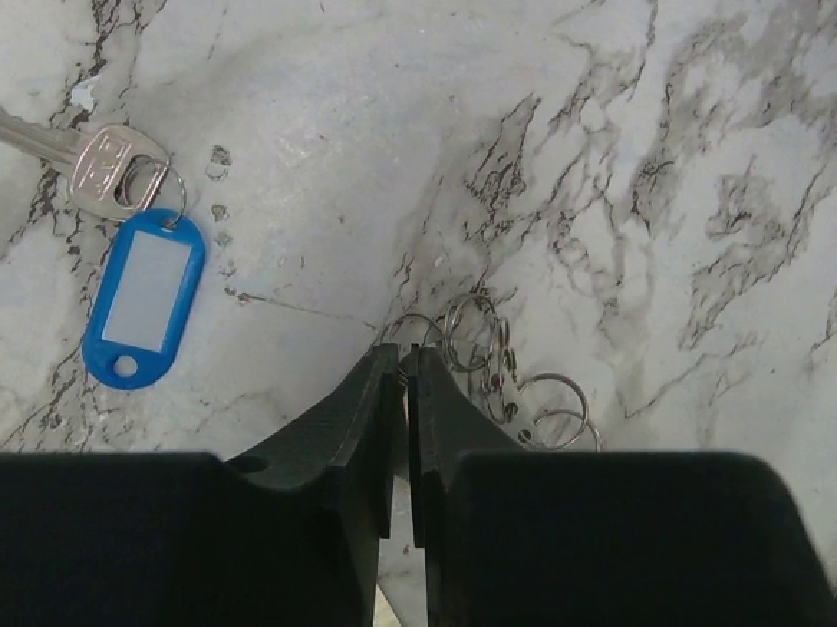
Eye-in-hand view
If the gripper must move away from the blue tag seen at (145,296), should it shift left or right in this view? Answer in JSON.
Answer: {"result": "right"}
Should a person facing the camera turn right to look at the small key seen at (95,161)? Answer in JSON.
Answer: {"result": "yes"}
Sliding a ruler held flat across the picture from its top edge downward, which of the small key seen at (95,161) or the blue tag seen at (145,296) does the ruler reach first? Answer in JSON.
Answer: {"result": "the small key"}
